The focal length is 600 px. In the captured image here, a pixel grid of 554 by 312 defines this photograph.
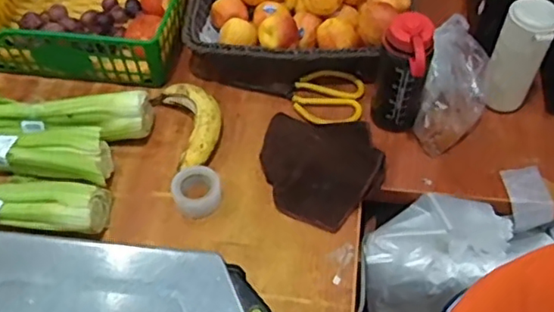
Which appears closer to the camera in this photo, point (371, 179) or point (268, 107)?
point (371, 179)

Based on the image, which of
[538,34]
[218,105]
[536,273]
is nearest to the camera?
[536,273]

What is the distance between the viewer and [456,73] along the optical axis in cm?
81.0

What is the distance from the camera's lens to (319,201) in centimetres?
75.5

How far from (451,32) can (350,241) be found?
11.94 inches

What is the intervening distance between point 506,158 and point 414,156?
0.125 metres

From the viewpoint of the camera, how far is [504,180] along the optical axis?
31.02 inches

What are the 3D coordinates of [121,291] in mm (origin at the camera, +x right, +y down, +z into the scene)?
(-138, 120, 543)

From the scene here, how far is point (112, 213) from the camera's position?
768 mm

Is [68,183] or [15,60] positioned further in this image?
[15,60]

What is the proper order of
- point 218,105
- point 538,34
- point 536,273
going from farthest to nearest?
point 218,105 > point 538,34 > point 536,273

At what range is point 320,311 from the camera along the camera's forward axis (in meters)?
0.688

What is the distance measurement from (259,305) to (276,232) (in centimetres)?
18.6

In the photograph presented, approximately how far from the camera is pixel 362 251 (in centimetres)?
75.6

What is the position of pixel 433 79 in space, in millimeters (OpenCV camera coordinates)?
(206, -100, 778)

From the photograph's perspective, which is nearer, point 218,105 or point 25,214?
point 25,214

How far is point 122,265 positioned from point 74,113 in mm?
314

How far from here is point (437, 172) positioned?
79.8 centimetres

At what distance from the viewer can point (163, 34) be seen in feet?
2.836

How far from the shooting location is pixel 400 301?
2.544 ft

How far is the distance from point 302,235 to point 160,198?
192 millimetres

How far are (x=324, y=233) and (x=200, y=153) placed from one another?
190mm

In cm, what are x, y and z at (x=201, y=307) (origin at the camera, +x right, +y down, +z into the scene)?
(-6.6, 13.2, 53.3)
